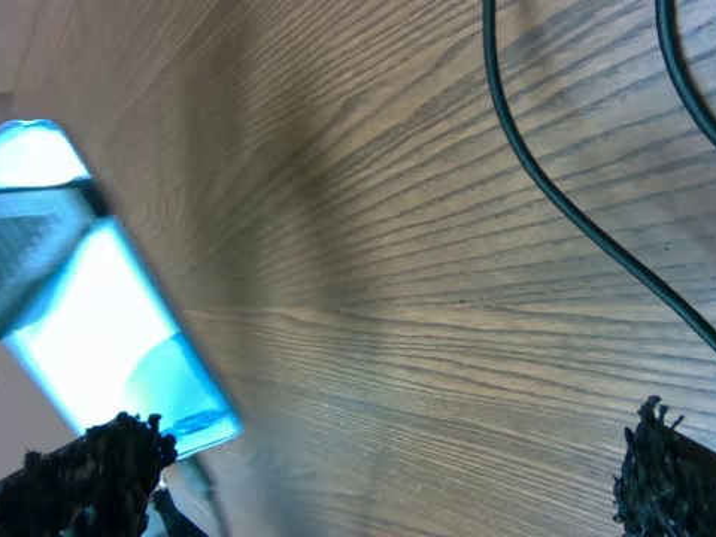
The spot at 129,442 sits 8.7 cm from the camera.
From the look of it, the spot at 342,376 is 35.7 cm from the camera.
The direct distance between the spot at 582,88 and the spot at 393,461 works out to 27.5 cm.
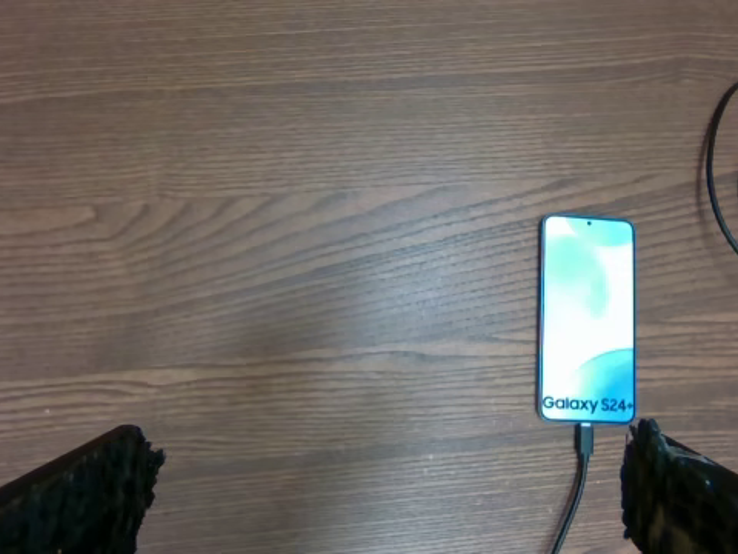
The spot at 179,70 sits 39.7 cm from the camera.
From the look of it, the spot at 60,523 is 7.4 cm from the camera.
The direct distance between the spot at 179,70 and the spot at 331,351 works out to 25.0 cm.
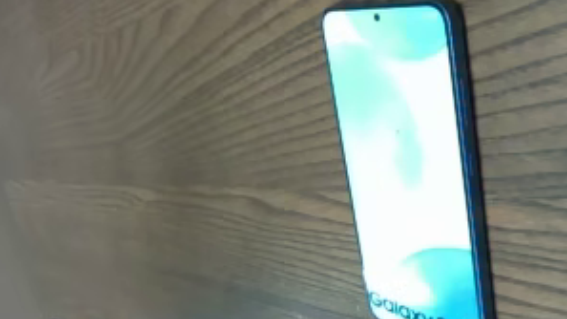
The spot at 163,96 sits 45.1 cm from the camera.
From the look of it, the spot at 161,39 is 42.7 cm from the camera.
The direct distance between the spot at 161,39 and the spot at 352,56 works out to 19.6 cm.
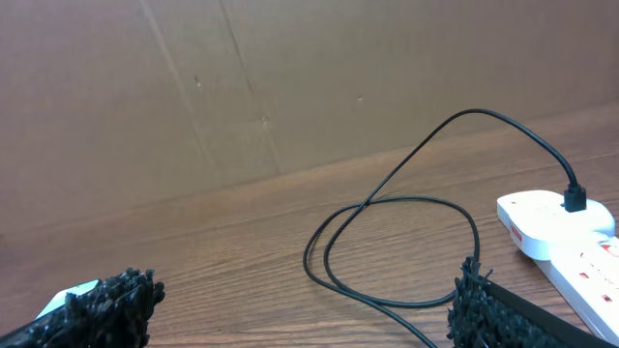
The spot at 191,161 sits 68.5 cm from the camera.
From the look of it, the spot at 323,37 is 54.9 cm from the camera.
The direct distance between the spot at 405,76 and the spot at 323,37 works out to 16.2 cm.
